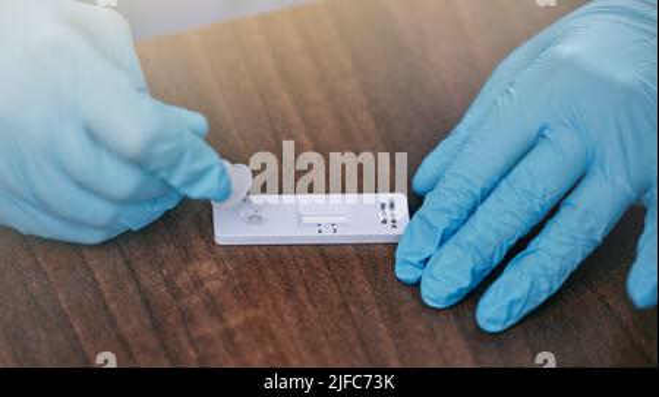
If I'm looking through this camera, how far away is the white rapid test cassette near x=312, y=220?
42.6 cm or so.

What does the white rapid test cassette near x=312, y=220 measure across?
roughly 1.7 cm

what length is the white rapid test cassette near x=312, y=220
Probably 6.9 cm.

